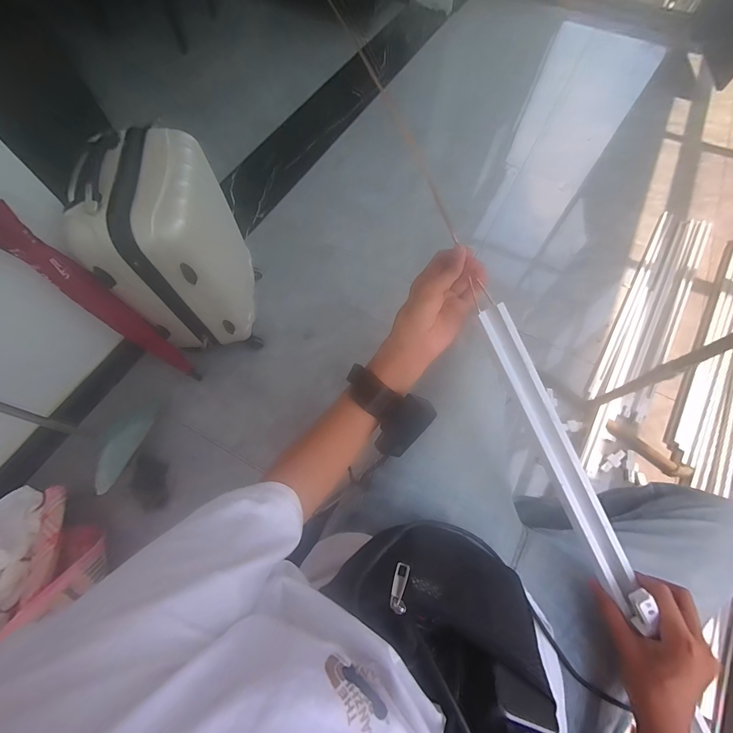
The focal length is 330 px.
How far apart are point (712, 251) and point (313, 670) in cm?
182.3

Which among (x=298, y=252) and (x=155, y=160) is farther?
(x=298, y=252)

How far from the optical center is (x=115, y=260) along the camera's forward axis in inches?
26.57

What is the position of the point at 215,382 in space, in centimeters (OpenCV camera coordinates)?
(-46.4, 4.8, 102.2)

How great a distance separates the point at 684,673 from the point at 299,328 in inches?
40.26

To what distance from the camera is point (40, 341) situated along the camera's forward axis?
35.97 inches

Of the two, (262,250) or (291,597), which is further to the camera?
(262,250)

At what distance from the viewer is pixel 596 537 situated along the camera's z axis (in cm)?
36.1

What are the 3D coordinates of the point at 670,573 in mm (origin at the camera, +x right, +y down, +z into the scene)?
(360, 246, 395)

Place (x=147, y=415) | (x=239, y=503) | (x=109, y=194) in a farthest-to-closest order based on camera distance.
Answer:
(x=147, y=415), (x=109, y=194), (x=239, y=503)

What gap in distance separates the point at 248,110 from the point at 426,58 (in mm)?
1003

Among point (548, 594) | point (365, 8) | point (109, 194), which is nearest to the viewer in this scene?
point (548, 594)

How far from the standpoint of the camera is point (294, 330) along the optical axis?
1.09 meters

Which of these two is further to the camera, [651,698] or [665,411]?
[665,411]

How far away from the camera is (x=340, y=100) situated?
1659 mm

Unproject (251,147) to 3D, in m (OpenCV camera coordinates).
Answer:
(-0.517, -0.991, 1.505)

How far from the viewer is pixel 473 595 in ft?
1.03

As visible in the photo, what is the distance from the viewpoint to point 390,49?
74.96 inches

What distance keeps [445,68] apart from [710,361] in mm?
1843

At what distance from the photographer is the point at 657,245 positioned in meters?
1.28

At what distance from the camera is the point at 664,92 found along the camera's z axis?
1.72 m

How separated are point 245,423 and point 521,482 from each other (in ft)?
2.55

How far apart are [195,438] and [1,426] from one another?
0.43 meters
